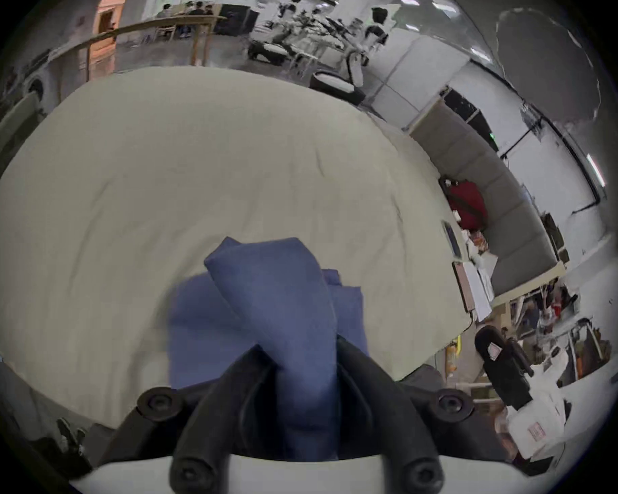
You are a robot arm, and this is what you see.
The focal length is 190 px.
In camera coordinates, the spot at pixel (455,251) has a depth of 53 centimeters.
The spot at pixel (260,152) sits 35 centimeters from the camera.
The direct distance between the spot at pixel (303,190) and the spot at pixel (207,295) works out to 24 centimeters.
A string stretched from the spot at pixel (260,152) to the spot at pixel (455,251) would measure 65 centimeters.
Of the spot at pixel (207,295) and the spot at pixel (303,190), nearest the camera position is the spot at pixel (207,295).
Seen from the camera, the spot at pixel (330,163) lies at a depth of 43 centimeters.
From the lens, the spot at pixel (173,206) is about 22 centimeters away.
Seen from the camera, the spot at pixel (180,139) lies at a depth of 28 centimeters.
